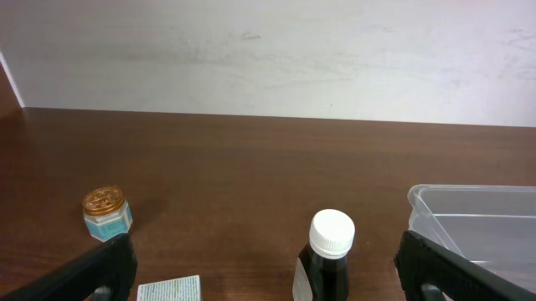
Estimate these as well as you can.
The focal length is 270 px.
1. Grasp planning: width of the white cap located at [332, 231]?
2.9 centimeters
